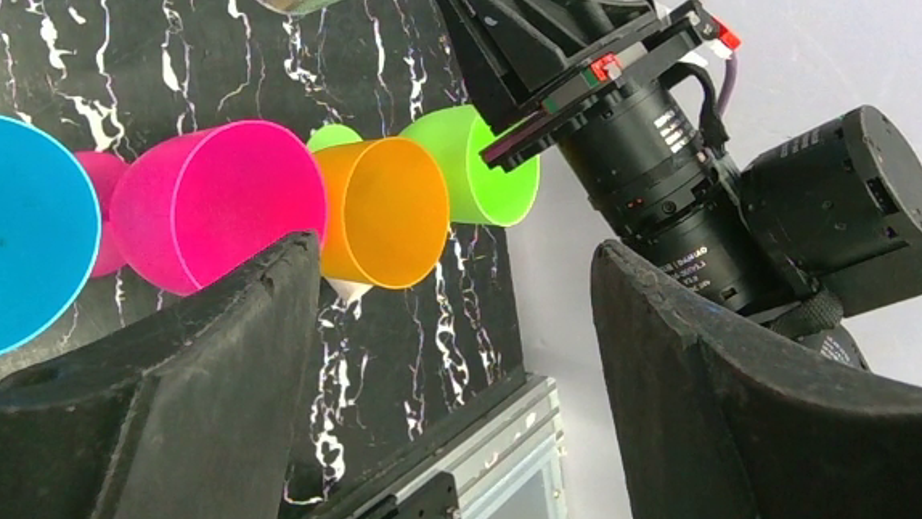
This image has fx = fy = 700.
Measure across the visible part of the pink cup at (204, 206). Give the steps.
Physical span ≈ 9.5 cm
Endpoints: (118, 243), (313, 160)
Span in the image = sqrt((313 - 118)^2 + (243 - 160)^2) = 212 px
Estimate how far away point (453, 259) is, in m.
0.675
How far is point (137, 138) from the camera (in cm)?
43.5
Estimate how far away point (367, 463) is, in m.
0.576
